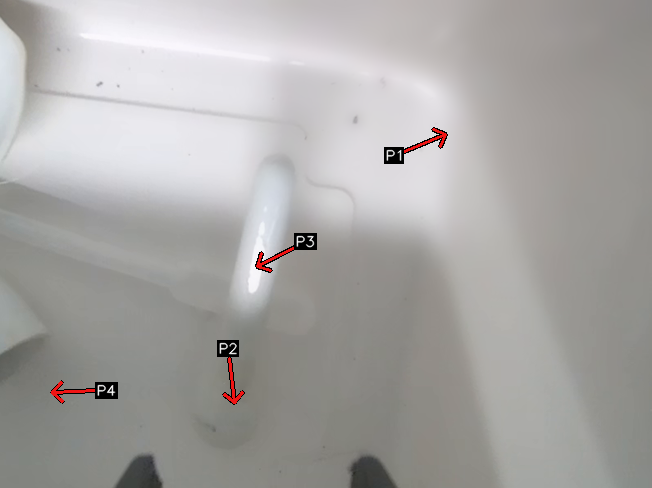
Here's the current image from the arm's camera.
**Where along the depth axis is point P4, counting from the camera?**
About 205 millimetres from the camera.

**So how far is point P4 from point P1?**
It's about 174 millimetres.

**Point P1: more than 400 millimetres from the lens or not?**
No

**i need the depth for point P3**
Around 208 millimetres.

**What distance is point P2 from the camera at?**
Around 216 millimetres.

